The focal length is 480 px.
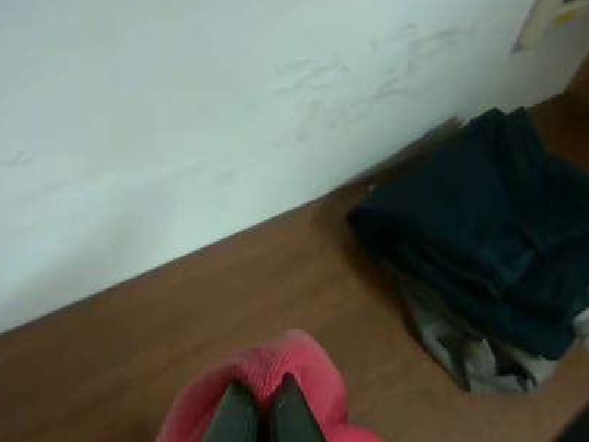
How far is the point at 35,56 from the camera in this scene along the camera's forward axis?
301 millimetres

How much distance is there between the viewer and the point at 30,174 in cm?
35.6

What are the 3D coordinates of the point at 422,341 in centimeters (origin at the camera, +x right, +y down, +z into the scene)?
(13.0, 12.4, 49.5)

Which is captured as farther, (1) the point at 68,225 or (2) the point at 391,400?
(2) the point at 391,400

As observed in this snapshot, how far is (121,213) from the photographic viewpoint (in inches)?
17.30

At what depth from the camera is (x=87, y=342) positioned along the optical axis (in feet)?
1.51

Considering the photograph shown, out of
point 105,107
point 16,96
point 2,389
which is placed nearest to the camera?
point 16,96

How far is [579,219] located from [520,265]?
4.34 inches

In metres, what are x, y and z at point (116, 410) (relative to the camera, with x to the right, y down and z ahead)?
(-0.162, 0.172, 0.421)

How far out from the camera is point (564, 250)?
50.5cm

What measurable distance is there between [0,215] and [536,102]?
2.540 feet

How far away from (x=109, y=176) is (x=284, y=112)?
178mm

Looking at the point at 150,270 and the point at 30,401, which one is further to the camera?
the point at 150,270

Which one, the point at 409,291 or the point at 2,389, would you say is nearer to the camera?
the point at 2,389

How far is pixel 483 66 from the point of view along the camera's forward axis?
24.53 inches

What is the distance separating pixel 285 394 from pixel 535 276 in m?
0.45

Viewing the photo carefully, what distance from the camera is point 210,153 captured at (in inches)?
17.79

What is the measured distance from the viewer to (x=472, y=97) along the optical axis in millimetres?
660

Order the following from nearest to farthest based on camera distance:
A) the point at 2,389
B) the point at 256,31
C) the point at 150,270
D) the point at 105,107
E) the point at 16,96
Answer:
the point at 16,96 < the point at 105,107 < the point at 256,31 < the point at 2,389 < the point at 150,270

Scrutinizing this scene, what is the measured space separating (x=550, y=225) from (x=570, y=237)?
2.4 cm

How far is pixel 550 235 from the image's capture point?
51.7 centimetres

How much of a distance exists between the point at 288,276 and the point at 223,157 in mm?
154

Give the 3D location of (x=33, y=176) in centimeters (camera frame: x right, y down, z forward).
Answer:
(-20.4, -3.4, 36.0)
